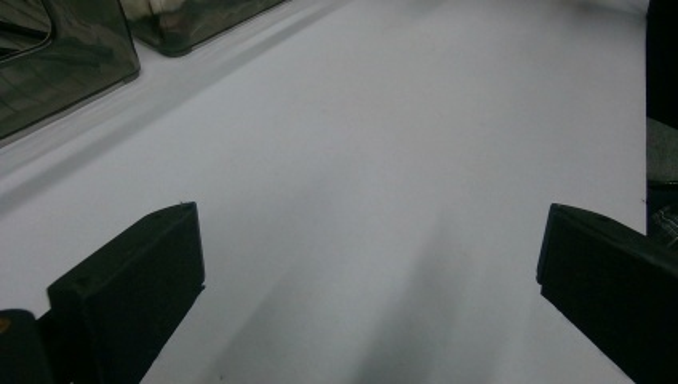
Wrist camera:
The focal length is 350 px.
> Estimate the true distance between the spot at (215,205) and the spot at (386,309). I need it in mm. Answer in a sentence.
As the crow flies, the spot at (215,205) to the spot at (386,309) is 81 millimetres.
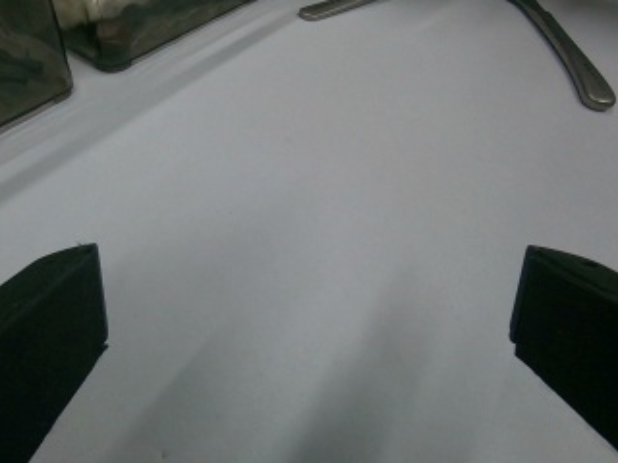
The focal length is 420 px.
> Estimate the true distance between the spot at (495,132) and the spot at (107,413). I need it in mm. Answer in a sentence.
As the crow flies, the spot at (495,132) to the spot at (107,413) is 217 millimetres.
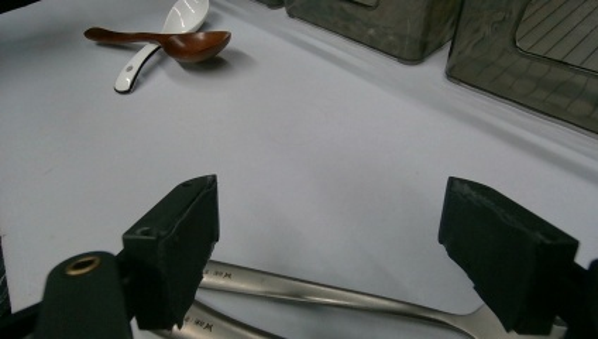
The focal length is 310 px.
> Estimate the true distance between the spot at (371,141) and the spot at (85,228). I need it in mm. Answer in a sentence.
As the crow flies, the spot at (371,141) to the spot at (85,228) is 163 millimetres.
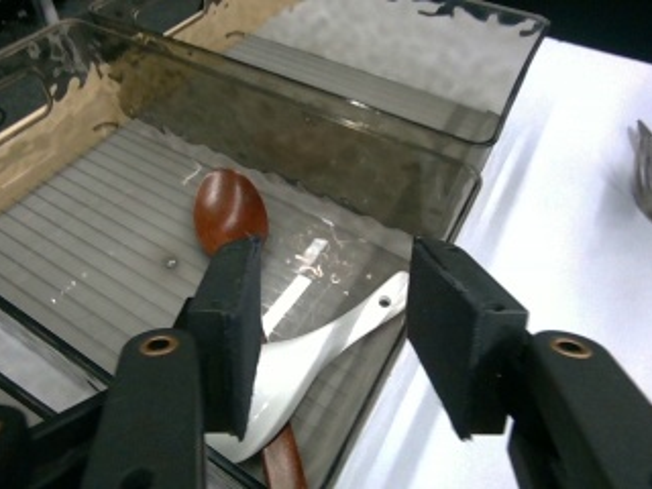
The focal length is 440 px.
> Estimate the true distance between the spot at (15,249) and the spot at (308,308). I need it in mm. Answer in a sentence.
As the crow flies, the spot at (15,249) to the spot at (308,308) is 172 millimetres.
